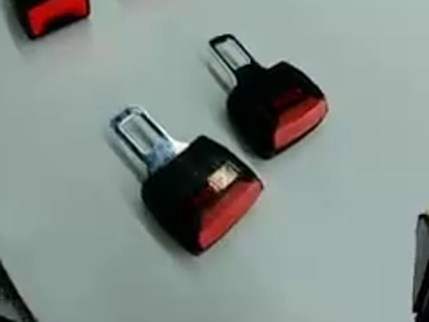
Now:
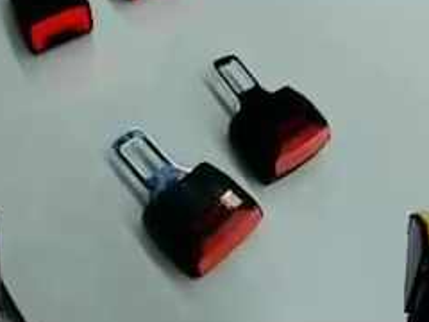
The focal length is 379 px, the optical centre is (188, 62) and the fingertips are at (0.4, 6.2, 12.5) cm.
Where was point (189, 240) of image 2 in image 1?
[188, 215]
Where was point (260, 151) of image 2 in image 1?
[258, 125]
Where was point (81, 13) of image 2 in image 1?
out of view
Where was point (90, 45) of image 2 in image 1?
[88, 29]
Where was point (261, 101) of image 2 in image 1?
[258, 76]
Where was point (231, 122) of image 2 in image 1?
[228, 98]
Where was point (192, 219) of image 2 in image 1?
[190, 193]
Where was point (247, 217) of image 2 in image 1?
[246, 190]
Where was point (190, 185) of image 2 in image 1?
[188, 159]
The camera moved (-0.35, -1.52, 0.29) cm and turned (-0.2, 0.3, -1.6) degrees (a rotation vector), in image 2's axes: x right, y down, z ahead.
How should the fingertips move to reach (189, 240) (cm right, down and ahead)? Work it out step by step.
Match in image 1: (188, 215)
Lens distortion: too large to triangulate
Depth by eye: about 18.1 cm
Right of the camera: about 0.1 cm
Down from the camera: about 9.3 cm
Offset = (right, down, depth) - fingertips = (0.1, 9.3, 18.1) - (0.4, 6.2, 12.5) = (-0.3, 3.1, 5.6) cm
Would closing now pinch that exact spot? no
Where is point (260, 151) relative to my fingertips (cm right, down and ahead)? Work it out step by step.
Match in image 1: (258, 125)
Lens distortion: small
With the camera's turn undone = (258, 125) rotated by (0.2, -0.3, 1.6) degrees = (254, 125)
Parallax in y = 125 - 151 = -26 px
Pixels from centre = 125 - 62 = 63 px
Depth = (focal length * move down - pixels from centre * move ahead) / parallax = (379 * (-1.52) - 63 * 0.29) / (-26) = (-576.08 - 18.27) / (-26) = -594.35 / (-26) = 22.9 cm
Right of the camera: about 4.5 cm
Down from the camera: about 5.5 cm
Offset = (right, down, depth) - fingertips = (4.5, 5.5, 22.9) - (0.4, 6.2, 12.5) = (4.1, -0.7, 10.4) cm
Would closing now pinch that exact spot? no
